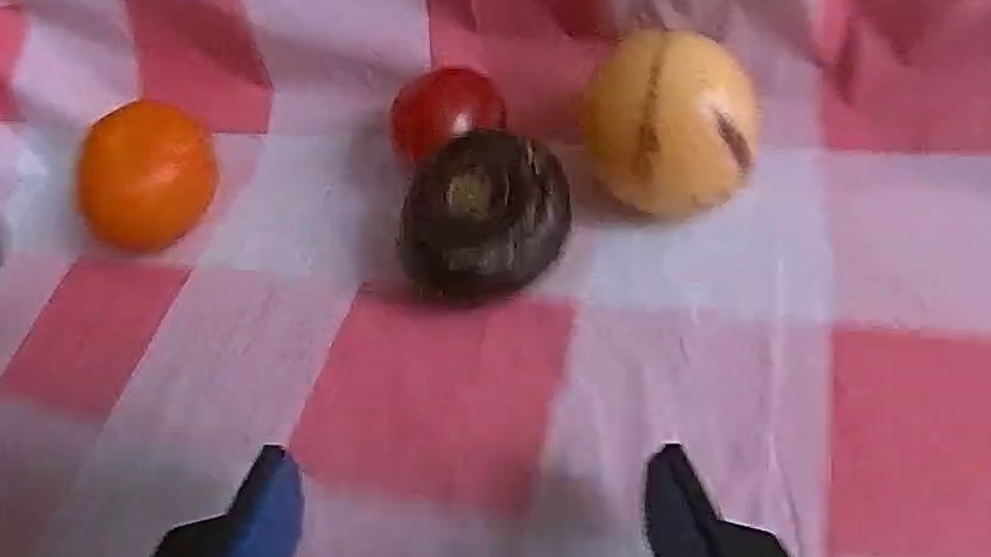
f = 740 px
Operator: Would cropping away the right half of this picture keep the orange at (144, 179) in view?
Robot: yes
Operator: In a mirror-image copy of this picture, where would the orange at (144, 179) be relative to the tomato at (445, 102): left or right?
Robot: right
Operator: To pan the camera from the yellow fruit at (672, 124) toward the dark fruit at (484, 216), which way should it turn, right or left?
Robot: left
